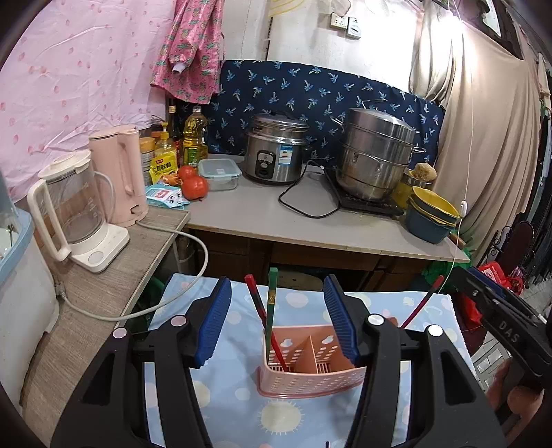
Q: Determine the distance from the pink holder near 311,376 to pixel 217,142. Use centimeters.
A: About 111.4 cm
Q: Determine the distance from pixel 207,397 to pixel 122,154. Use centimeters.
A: About 49.2 cm
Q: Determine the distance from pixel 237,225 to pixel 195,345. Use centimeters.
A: About 51.8 cm
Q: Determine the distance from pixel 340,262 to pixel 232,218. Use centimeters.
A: About 41.5 cm
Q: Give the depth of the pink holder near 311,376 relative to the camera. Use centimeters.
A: About 18.2 cm
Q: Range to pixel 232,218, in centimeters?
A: About 60.3 cm
